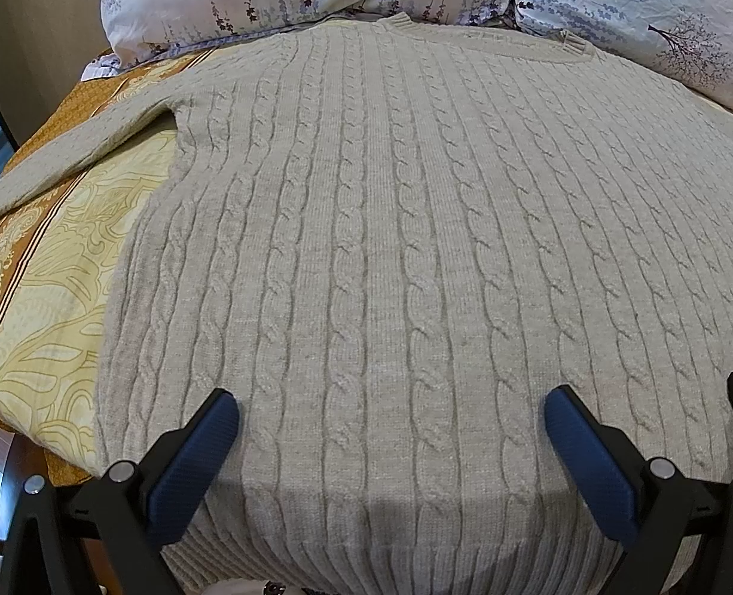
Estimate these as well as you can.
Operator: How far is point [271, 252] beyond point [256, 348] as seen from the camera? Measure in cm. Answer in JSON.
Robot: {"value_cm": 2.2}
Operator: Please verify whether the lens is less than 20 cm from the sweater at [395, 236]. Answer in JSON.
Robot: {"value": true}
